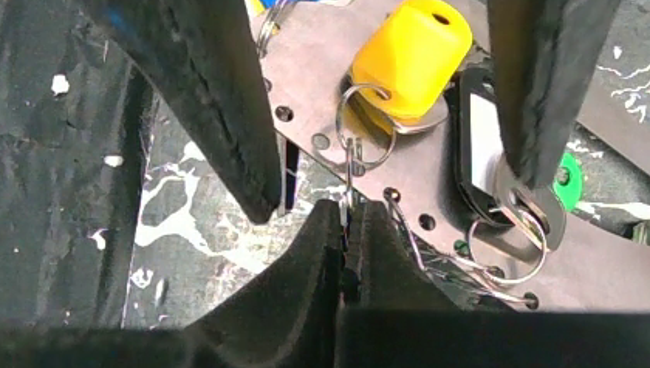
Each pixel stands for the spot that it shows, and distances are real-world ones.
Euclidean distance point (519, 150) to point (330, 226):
39mm
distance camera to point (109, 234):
224mm
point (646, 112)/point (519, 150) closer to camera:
point (519, 150)
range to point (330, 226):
125mm
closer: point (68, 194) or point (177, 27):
point (177, 27)
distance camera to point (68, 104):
221mm
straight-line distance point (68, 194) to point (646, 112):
183mm
